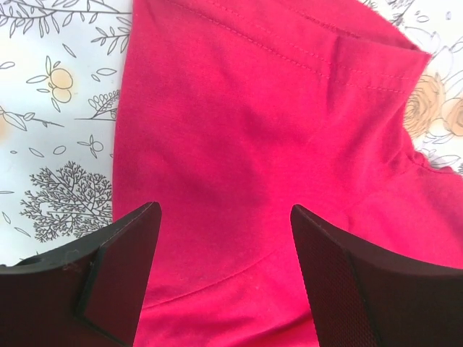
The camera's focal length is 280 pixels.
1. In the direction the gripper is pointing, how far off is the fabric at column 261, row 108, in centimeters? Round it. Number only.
4
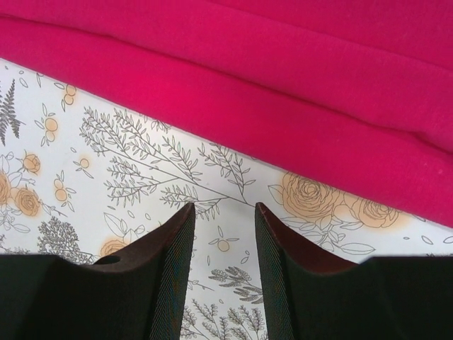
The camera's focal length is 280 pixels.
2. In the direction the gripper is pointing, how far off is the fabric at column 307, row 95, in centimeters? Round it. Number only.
6
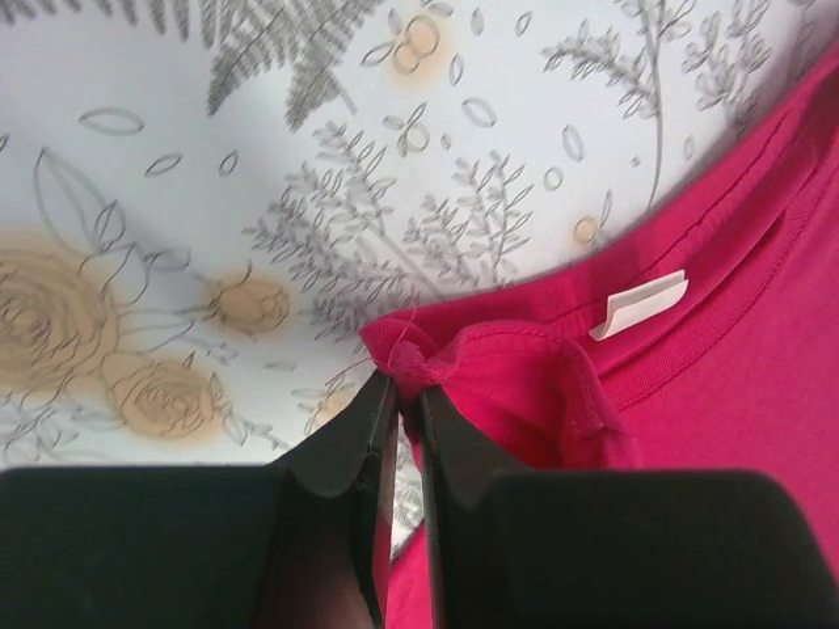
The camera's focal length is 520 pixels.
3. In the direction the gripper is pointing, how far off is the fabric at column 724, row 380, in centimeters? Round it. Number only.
4
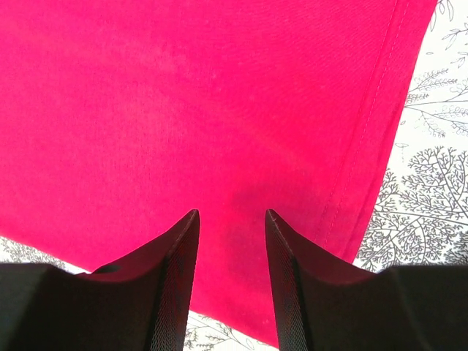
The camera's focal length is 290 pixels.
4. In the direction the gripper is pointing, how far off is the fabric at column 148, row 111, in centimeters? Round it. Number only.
8
